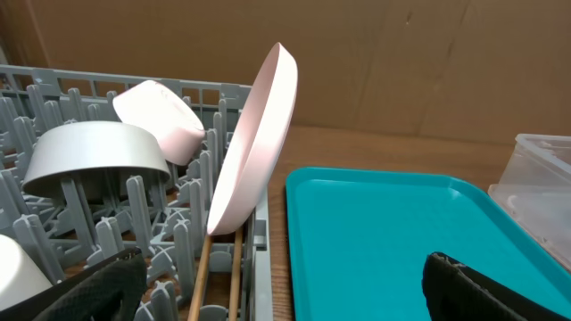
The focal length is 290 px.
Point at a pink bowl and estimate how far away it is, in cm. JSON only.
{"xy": [260, 132], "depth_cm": 18.5}
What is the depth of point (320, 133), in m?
0.596
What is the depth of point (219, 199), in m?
0.311
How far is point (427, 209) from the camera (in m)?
0.407
